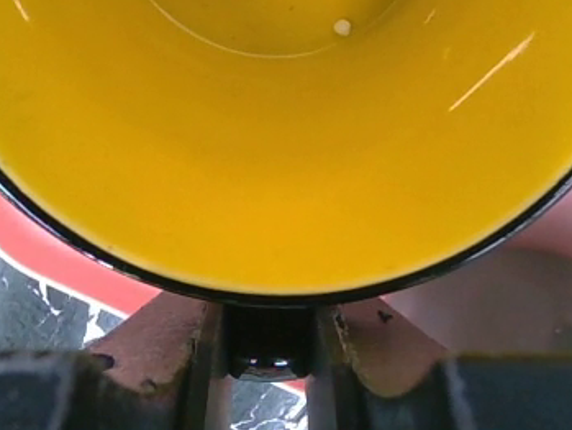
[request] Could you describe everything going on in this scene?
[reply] A glossy yellow vessel interior with a black rim fills most of the view, with a small pale spot near its bottom. At the lower edge, the gripper's jaws close around a dark part just below the rim. Behind it are pinkish-red surfaces and a dark, marble-like surface with white veins.
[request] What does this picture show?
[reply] It shows a close-up, from above, of a black-rimmed vessel with a shiny yellow interior held by a gripper over pinkish and dark marbled surfaces.
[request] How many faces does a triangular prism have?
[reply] A triangular prism has five faces.
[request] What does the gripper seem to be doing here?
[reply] Holding a yellow vessel by its handle
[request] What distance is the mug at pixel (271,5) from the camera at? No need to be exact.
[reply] approx. 5 inches
